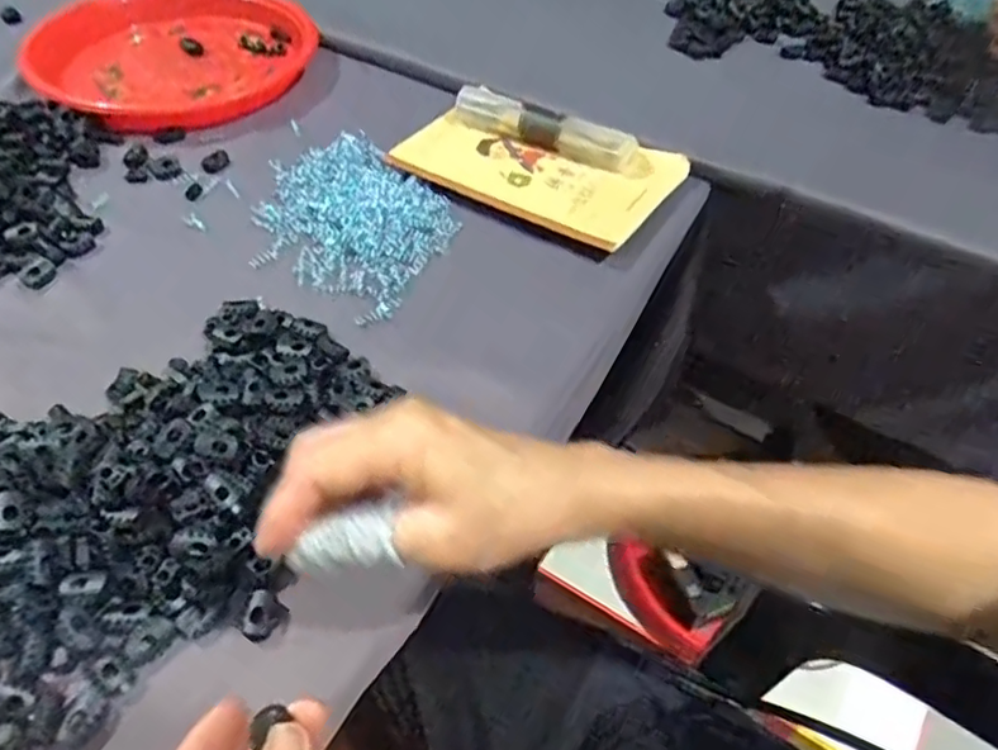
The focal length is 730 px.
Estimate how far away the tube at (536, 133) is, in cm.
60.2
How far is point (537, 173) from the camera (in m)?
0.587
